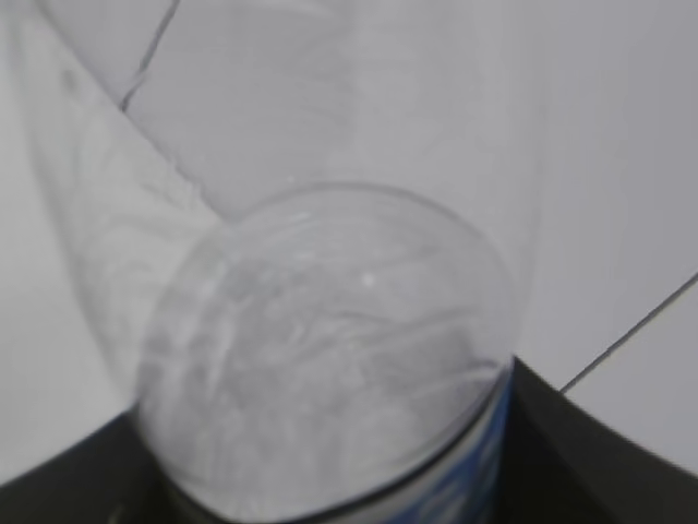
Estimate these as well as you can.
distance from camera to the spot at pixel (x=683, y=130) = 291 millimetres
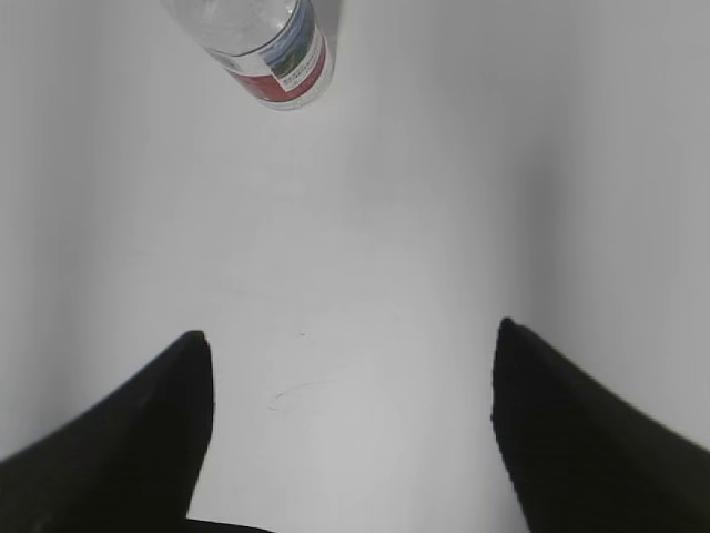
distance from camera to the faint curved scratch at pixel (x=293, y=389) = 391 millimetres
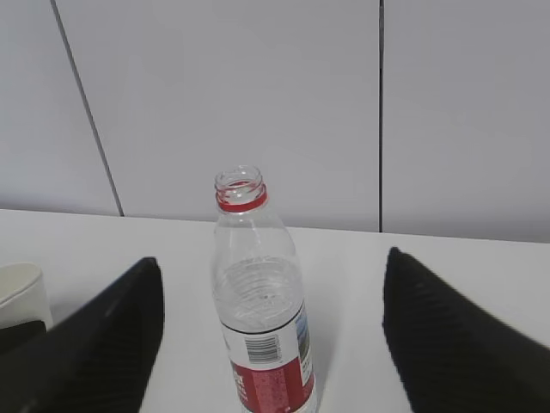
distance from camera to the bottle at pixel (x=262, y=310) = 281 millimetres
